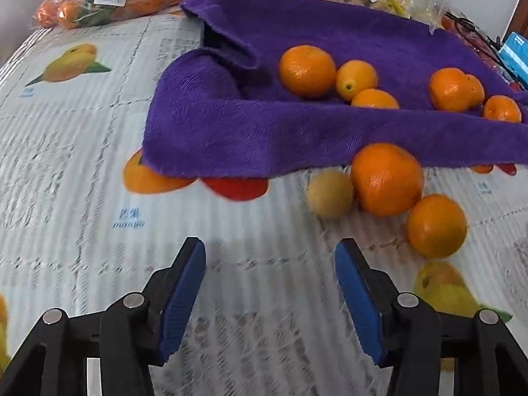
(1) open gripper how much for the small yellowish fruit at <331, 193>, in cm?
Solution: About 2.4 cm
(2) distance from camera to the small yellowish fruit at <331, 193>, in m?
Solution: About 0.136 m
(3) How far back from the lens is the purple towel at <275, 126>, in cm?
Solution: About 14.0 cm
